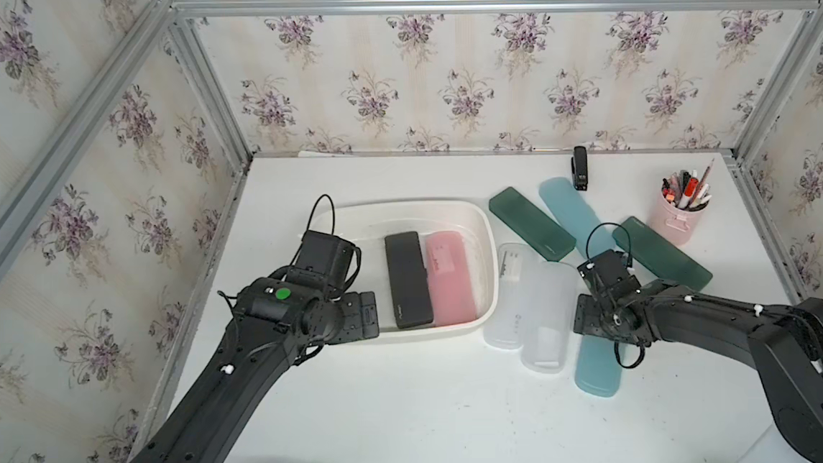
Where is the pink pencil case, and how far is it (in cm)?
(451, 287), 100.4 cm
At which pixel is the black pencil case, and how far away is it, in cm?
(411, 298), 96.4 cm
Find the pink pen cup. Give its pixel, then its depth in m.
(683, 197), 1.016 m
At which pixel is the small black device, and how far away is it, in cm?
(580, 164), 116.9 cm
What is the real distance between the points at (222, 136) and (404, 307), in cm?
60.2
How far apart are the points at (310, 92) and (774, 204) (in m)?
1.07
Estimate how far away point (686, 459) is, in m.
0.81
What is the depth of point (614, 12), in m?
1.03
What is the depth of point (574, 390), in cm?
88.1
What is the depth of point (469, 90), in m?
1.15
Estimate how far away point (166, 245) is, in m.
0.97
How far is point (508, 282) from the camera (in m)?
1.01
